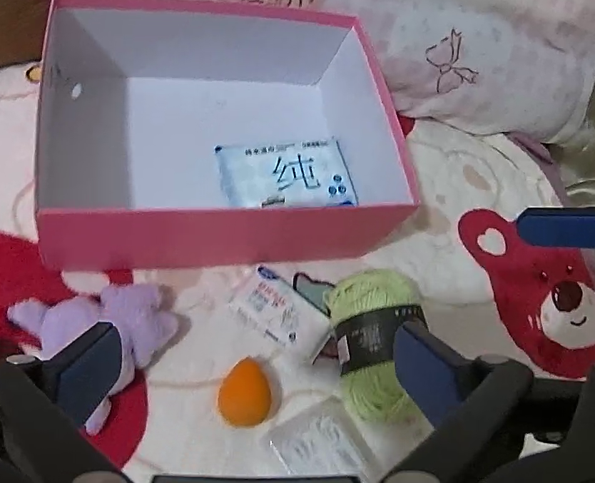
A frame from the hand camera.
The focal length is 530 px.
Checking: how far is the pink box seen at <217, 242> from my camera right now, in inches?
15.6 inches
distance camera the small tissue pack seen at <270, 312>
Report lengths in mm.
434 millimetres
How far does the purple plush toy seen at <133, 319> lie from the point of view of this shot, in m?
0.381 metres
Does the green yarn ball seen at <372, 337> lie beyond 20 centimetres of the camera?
yes
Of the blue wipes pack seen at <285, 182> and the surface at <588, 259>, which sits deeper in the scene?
the surface at <588, 259>
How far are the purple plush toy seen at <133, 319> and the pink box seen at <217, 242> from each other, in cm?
8.6 centimetres
